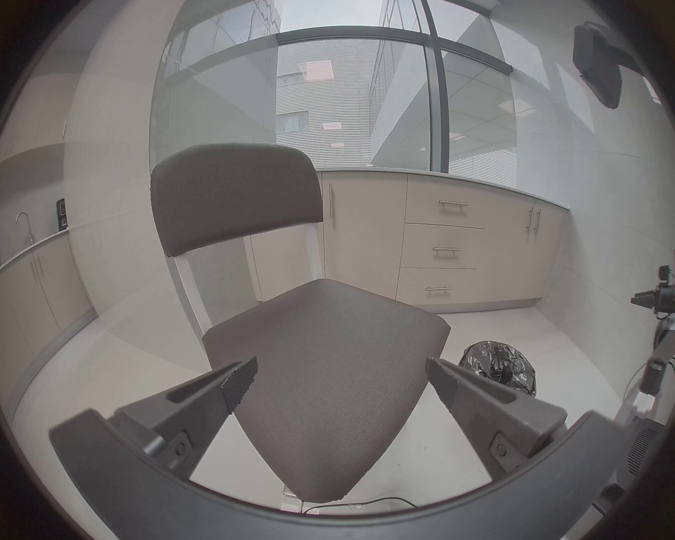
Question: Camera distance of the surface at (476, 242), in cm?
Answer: 80.6 cm

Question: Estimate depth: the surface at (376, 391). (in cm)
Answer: 20.6 cm

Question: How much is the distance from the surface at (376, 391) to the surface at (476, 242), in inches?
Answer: 37.6 in

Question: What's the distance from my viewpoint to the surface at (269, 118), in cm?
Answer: 96.3 cm

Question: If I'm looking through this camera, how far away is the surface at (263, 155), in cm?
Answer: 34.4 cm

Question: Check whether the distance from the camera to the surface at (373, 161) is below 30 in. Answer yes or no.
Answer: no

